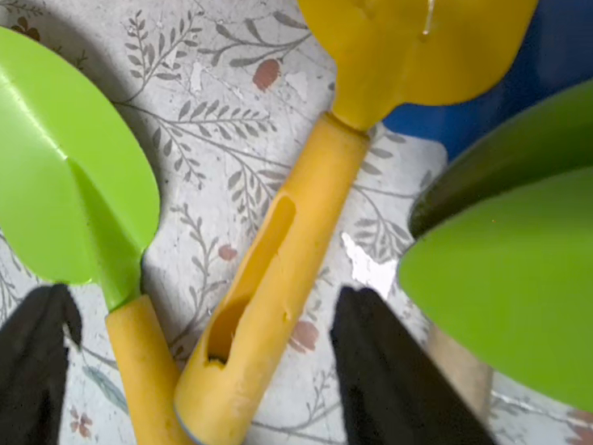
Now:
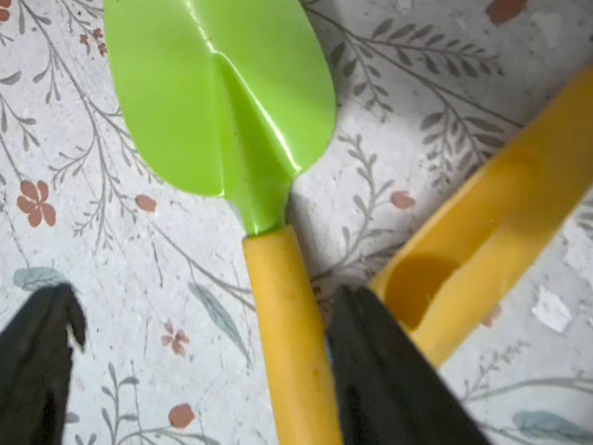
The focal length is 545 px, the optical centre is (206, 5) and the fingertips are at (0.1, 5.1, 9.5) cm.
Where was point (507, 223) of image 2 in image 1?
[277, 258]
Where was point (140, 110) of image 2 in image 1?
[13, 220]
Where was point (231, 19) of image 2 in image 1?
[67, 128]
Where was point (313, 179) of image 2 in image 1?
[159, 249]
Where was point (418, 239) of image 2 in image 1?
[234, 285]
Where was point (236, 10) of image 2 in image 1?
[68, 119]
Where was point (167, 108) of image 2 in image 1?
[36, 213]
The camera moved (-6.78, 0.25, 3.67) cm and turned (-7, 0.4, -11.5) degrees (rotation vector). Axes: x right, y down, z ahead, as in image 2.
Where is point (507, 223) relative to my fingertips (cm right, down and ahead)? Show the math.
Same point in image 1: (277, 258)
Lens distortion: small
Corrected for the turn = (277, 258) rotated by (7, -0.4, 11.5) degrees = (227, 189)
Shift in x = 227 - 507 = -280 px
Pixels from centre = 227 - 206 = 21 px
Depth = (focal length · move right - pixels from centre · move ahead) / shift = (545 · (-6.78) - 21 · 3.67) / (-280) = (-3695.1 - 77.07) / (-280) = -3772.17 / (-280) = 13.5 cm
Right of the camera ≈ 7.5 cm
Down from the camera ≈ 5.0 cm
Offset = (right, down, depth) - fingertips = (7.5, 5.0, 13.5) - (0.1, 5.1, 9.5) = (7.4, -0.1, 4.0) cm
Would closing now pinch that exact spot? no
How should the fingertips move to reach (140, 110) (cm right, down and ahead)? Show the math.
Same point in image 1: (13, 220)
Lens distortion: small
Corrected for the turn = (13, 220) rotated by (7, -0.4, 11.5) degrees = (-16, 106)
Shift in x = -16 - 140 = -156 px
Pixels from centre = -16 - 206 = -222 px
Depth = (focal length · move right - pixels from centre · move ahead) / shift = (545 · (-6.78) - (-222) · 3.67) / (-156) = (-3695.1 - (-814.74)) / (-156) = -2880.36 / (-156) = 18.5 cm
Right of the camera ≈ -2.3 cm
Down from the camera ≈ 3.3 cm
Offset = (right, down, depth) - fingertips = (-2.3, 3.3, 18.5) - (0.1, 5.1, 9.5) = (-2.4, -1.8, 9.0) cm
Would closing now pinch that exact spot? no
